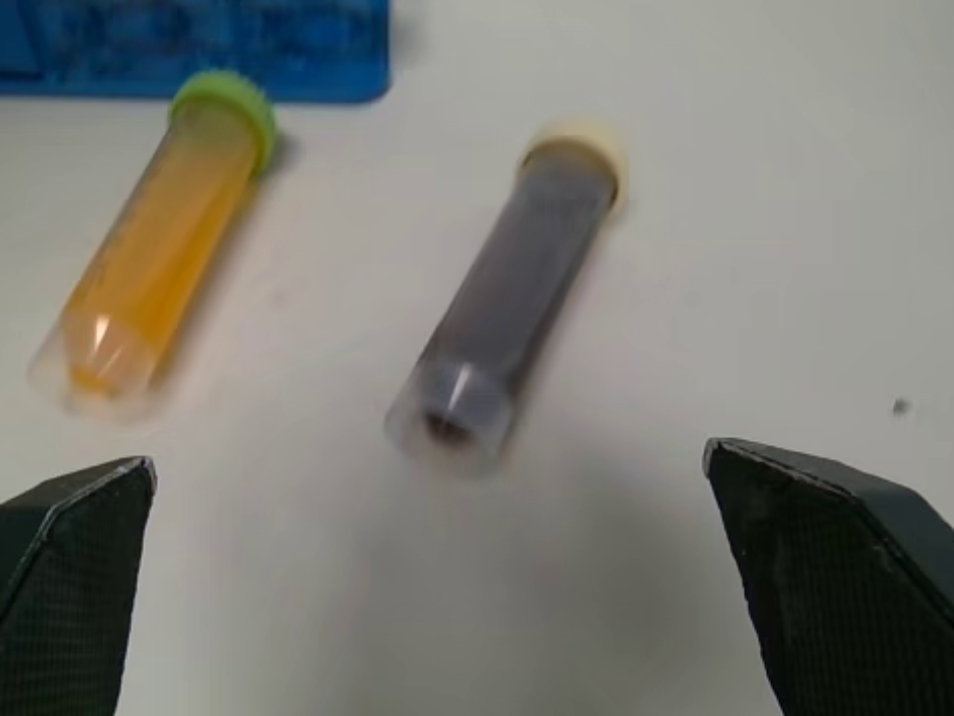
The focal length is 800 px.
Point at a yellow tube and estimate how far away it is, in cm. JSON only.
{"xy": [154, 239], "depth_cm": 22.3}
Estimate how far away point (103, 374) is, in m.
0.21
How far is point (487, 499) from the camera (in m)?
0.20
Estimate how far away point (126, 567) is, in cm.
9.0
